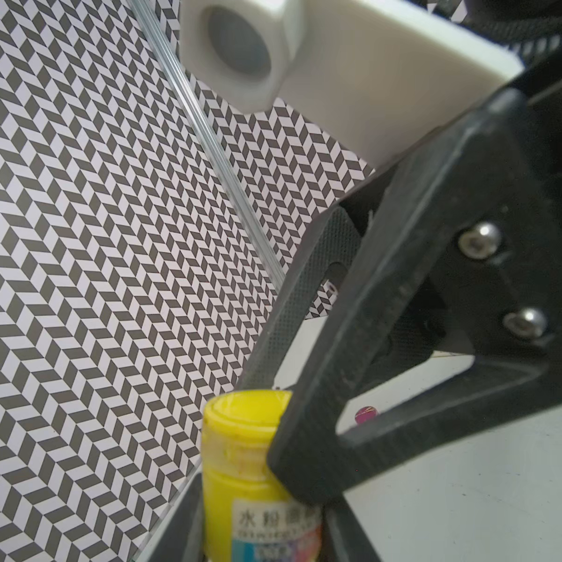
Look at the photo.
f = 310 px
How far does the yellow paint jar sit to either side of the jaws in centimeters? Leave out the unit. Use signs: + is left.
-0.2
